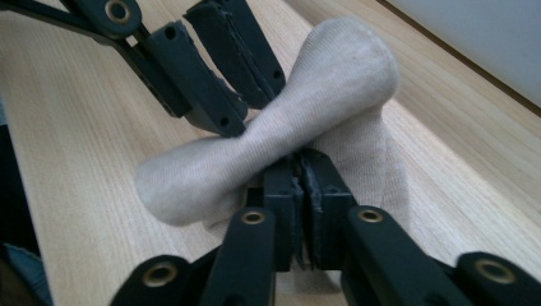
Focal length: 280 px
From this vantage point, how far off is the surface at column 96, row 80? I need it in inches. 6.3 in
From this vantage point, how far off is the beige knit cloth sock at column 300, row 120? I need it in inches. 3.0 in
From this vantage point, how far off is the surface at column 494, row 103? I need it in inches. 5.3 in
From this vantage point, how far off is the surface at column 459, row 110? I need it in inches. 5.3 in
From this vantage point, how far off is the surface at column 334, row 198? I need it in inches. 2.4 in
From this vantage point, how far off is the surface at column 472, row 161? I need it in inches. 4.8 in
